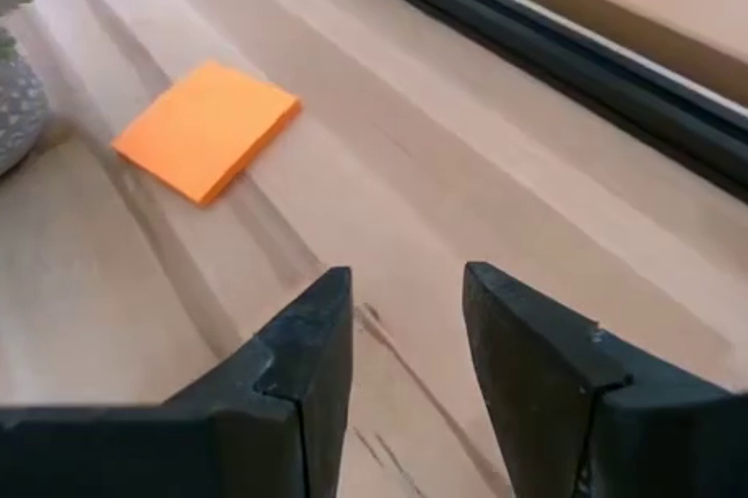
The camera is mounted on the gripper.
Q: In which lateral direction, left or right, does the orange sticky note at (208, 124) sit relative to the gripper?
A: Left!
